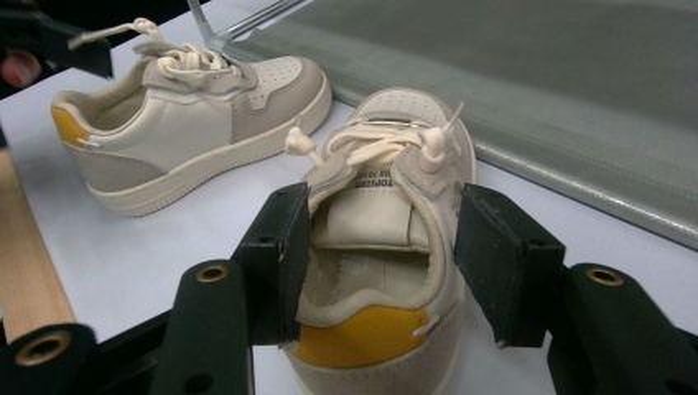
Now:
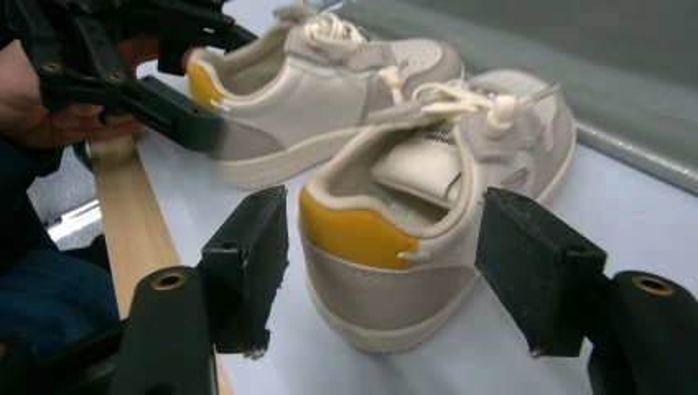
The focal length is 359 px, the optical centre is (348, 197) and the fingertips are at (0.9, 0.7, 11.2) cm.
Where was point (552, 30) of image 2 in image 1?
[447, 46]
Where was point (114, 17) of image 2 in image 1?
out of view
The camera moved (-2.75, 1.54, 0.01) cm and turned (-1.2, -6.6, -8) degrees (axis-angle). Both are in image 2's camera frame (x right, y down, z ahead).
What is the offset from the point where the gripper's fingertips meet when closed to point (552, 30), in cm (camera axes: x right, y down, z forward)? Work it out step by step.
In image 1: (447, 46)
Lens distortion: small
Without the rotation = (447, 46) rotated by (1.2, 6.6, 8) degrees = (516, 49)
Disparity in x = 516 − 552 = -36 px
Pixels from centre = 516 − 348 = 168 px
Depth = (focal length × move right − pixels from centre × move ahead) ÷ disparity = (359 × (-2.75) − 168 × 0.01) ÷ (-36) = (-987.25 − 1.68) ÷ (-36) = -988.93 ÷ (-36) = 27.5 cm
Right of the camera ≈ 15.8 cm
Down from the camera ≈ -12.9 cm
From the fingertips = (right, down, depth) − fingertips = (15.8, -12.9, 27.5) − (0.9, 0.7, 11.2) = (14.9, -13.6, 16.3) cm
Is that point where the fingertips would close? no
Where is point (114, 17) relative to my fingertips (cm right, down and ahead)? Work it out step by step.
In image 1: out of view, so can't triangulate
Depth by eye ≈ 20.1 cm
Right of the camera ≈ -13.2 cm
Down from the camera ≈ -10.2 cm
From the fingertips = (right, down, depth) − fingertips = (-13.2, -10.2, 20.1) − (0.9, 0.7, 11.2) = (-14.1, -10.9, 8.9) cm
Is that point where the fingertips would close? no
